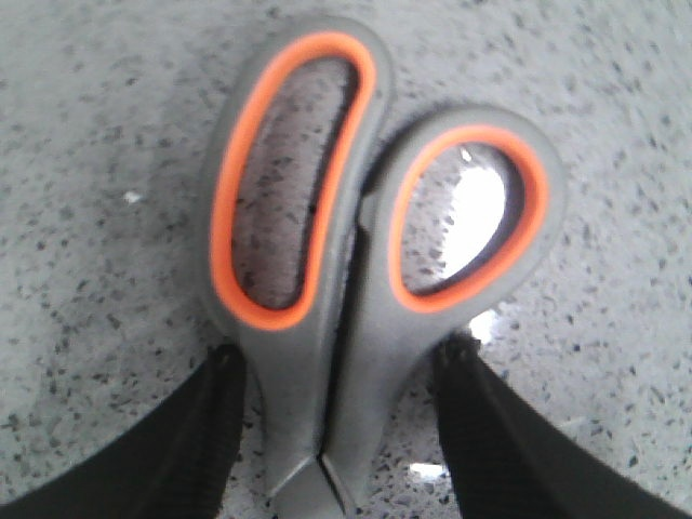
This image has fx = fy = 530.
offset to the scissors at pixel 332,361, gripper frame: Left by 0.3 centimetres, up by 0.7 centimetres, forward by 0.1 centimetres.
